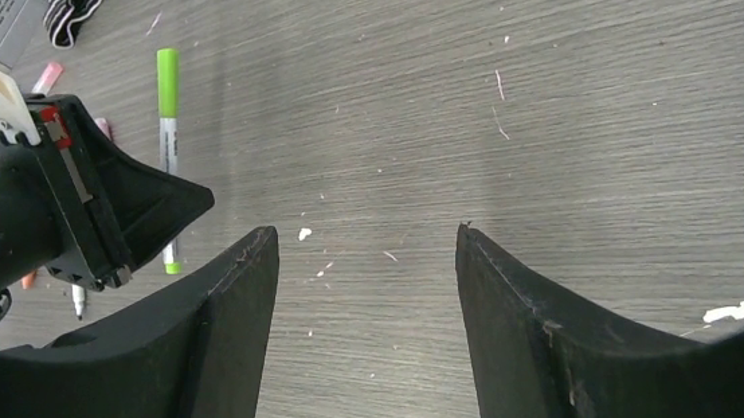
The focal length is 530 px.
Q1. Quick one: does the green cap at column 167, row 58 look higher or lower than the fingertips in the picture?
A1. higher

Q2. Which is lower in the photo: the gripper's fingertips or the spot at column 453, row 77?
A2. the gripper's fingertips

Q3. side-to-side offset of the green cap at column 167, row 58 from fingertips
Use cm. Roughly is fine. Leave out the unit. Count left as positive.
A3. +13

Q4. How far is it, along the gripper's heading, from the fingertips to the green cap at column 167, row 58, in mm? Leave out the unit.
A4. 186

